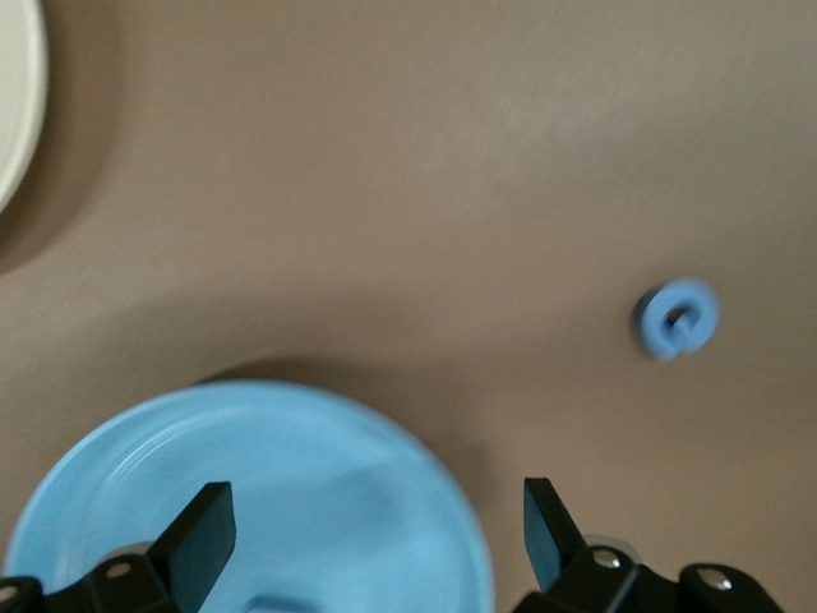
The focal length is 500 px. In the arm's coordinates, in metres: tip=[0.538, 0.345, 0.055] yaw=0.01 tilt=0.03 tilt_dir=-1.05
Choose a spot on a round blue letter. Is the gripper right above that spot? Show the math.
Round blue letter: at (678, 318)
Spot straight below the gripper: (383, 437)
Gap right in the picture ≈ 0.130 m
Gap up in the picture ≈ 0.047 m
Picture right, in the arm's axes = (cos(yaw), sin(yaw)) = (cos(0.01), sin(0.01)) = (1.000, 0.010)
Picture up, in the arm's axes = (-sin(yaw), cos(yaw)) = (-0.010, 1.000)
Move = gap right × picture right + gap up × picture up = 0.130 × (1.000, 0.010) + 0.047 × (-0.010, 1.000) = (0.130, 0.048) m
Target = tip + move = (0.538, 0.345) + (0.130, 0.048) = (0.668, 0.393) m
Distance to move = √(0.130² + 0.048²) = 0.139 m
Lined up (within 0.02 m)? 0.139 ≥ 0.02, so no
